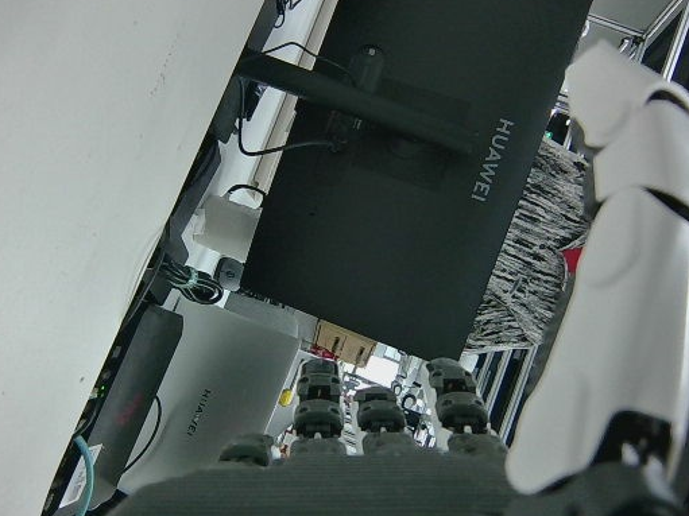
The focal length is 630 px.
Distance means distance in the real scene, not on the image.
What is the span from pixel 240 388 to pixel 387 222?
1.078 feet

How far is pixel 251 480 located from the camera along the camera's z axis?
105mm

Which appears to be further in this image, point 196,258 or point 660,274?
point 196,258

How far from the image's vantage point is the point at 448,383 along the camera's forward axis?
8.73 inches

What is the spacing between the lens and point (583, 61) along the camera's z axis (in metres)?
0.137

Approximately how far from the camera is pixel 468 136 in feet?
2.411

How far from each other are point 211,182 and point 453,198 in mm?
365

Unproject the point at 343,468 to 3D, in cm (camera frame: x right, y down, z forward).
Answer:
(0.0, 3.7, 10.8)

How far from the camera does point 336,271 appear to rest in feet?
2.716

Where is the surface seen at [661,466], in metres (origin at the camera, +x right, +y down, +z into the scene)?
(0.045, 0.029, 0.088)

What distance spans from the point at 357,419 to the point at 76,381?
16.49 inches

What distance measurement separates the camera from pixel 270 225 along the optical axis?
0.854 meters

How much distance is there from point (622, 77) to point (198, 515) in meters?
0.113

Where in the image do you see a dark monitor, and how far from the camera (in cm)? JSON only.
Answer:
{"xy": [415, 170], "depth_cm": 80.8}

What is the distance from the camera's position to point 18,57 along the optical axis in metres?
0.334

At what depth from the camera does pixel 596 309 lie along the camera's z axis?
0.102 metres

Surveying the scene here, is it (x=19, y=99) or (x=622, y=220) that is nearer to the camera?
(x=622, y=220)

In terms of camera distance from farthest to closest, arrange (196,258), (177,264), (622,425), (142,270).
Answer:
1. (196,258)
2. (177,264)
3. (142,270)
4. (622,425)
